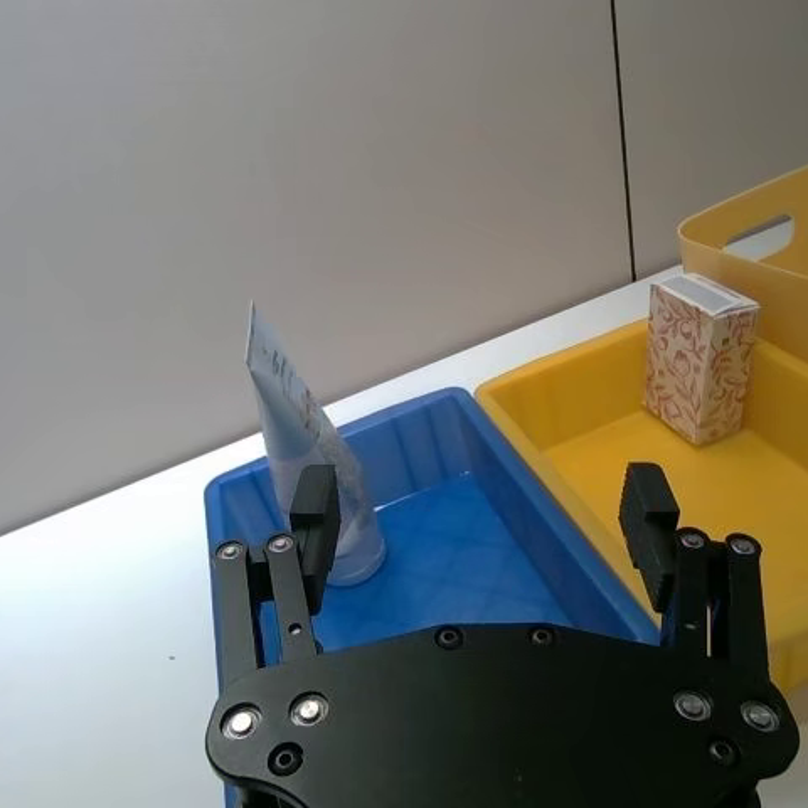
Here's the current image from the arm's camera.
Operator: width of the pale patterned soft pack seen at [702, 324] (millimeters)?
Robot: Approximately 67 mm.
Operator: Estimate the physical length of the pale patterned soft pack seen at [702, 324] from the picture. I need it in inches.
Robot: Approximately 4.1 in.
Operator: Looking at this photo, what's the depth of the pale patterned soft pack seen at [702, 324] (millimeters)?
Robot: Approximately 405 mm.
